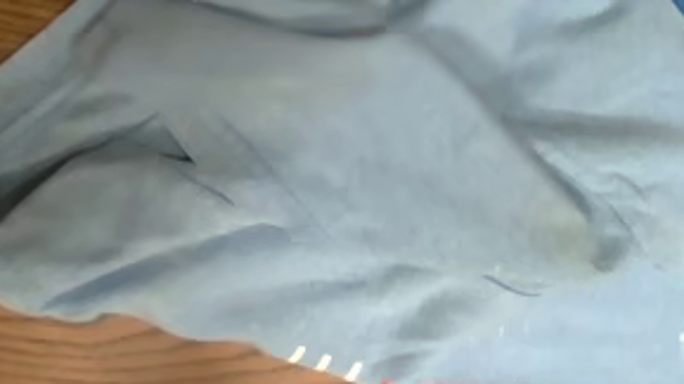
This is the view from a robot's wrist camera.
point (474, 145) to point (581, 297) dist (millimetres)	103
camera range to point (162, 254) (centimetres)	29
